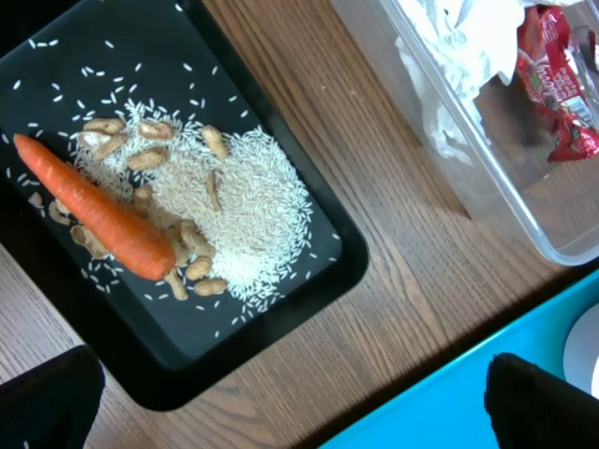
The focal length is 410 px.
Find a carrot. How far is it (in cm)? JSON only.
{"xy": [137, 245], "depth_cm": 26.2}
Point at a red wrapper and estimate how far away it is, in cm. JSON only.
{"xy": [545, 64], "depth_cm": 25.3}
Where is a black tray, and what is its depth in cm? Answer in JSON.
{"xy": [140, 349], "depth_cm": 30.2}
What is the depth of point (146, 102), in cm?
28.0
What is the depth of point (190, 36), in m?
0.277
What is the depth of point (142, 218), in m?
0.285
